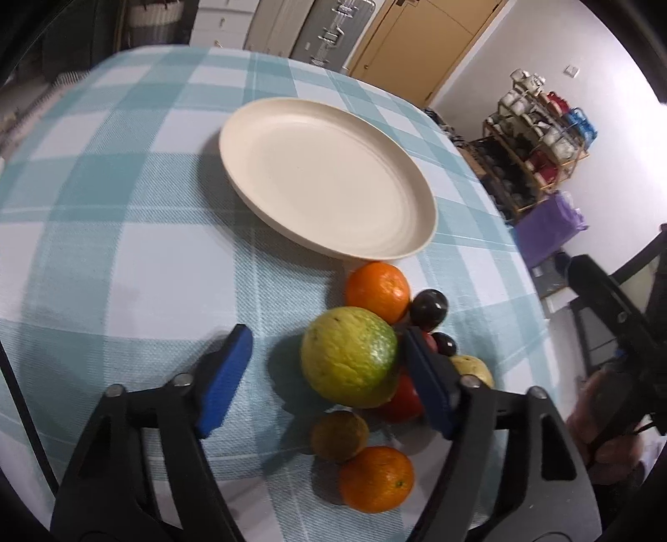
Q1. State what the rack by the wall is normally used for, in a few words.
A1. Storing shoes

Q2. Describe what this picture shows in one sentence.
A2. A gripper with blue-padded fingers is positioned over a cluster of assorted round fruits beside an empty off-white plate on a checkered tablecloth, with a shoe rack in the background.

Q3. Let me know the depth of the spot at (451, 116). Use centimeters. Roughly is fine.
A3. 203 centimetres.

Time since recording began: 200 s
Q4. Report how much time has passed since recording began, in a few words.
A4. 200 s

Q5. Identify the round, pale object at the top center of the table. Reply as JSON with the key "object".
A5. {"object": "plate"}

